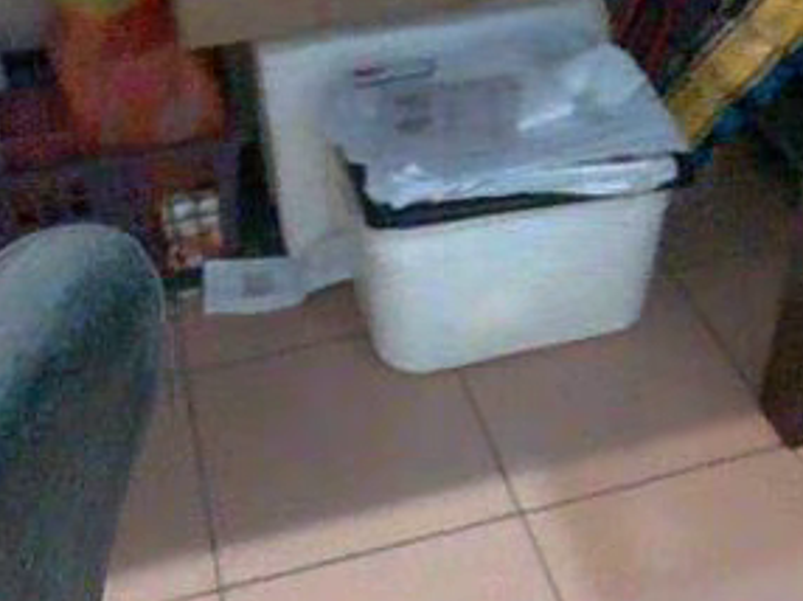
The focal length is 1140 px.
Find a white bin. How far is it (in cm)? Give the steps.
Location: (489, 287)
Edge pixels: (357, 289), (649, 278)
Span in pixels = √((649 - 357)² + (289 - 278)²) = 292 px
True span ≈ 29.9 cm
Distance = focal length × true span / span in pixels = 1140 × 29.9 / 292 = 116.7 cm
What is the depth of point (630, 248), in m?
1.135
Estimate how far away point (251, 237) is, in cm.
131.6
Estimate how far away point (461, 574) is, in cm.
99.4
